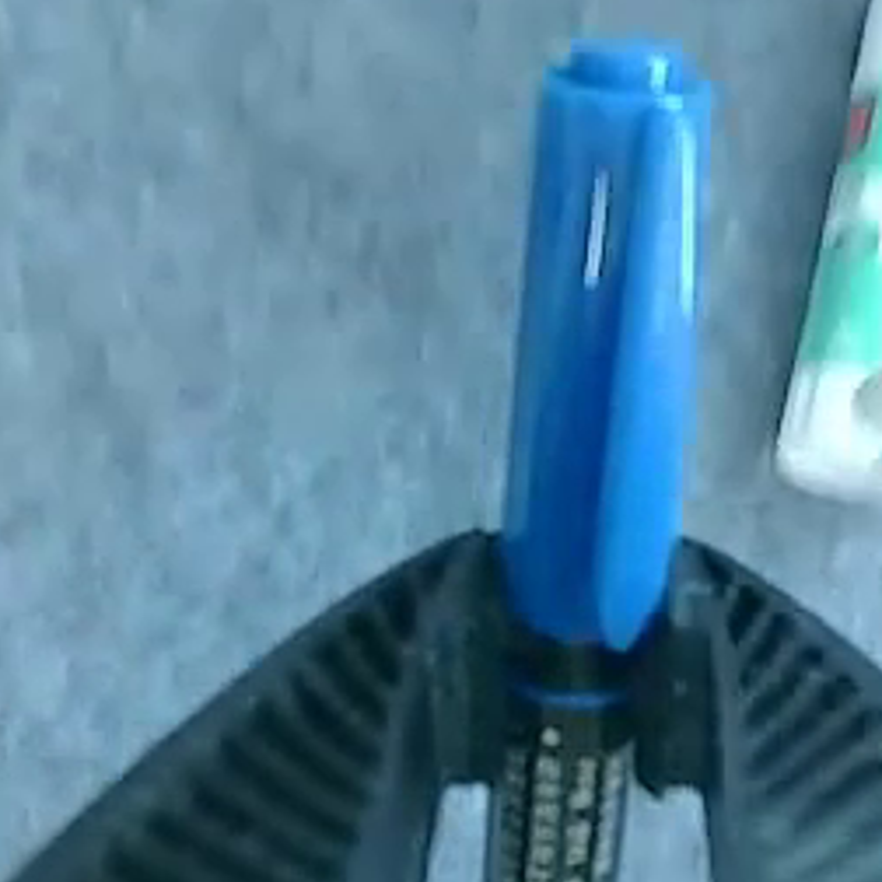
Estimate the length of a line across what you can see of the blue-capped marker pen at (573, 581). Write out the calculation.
Actual span ≈ 1.2 cm
Edge pixels: (506, 576), (663, 588)
Apparent span = √((663 − 506)² + (588 − 576)²) = 157 px
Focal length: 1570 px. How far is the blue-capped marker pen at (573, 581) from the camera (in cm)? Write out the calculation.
Distance from the camera = focal length × actual span / apparent span = 1570 × 1.2 / 157 = 12.0 cm
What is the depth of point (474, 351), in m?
0.239
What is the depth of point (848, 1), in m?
0.270
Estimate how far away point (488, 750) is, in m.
0.119
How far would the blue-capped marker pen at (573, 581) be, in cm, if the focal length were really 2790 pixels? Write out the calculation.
Distance from the camera = focal length × actual span / apparent span = 2790 × 1.2 / 157 = 21.3 cm
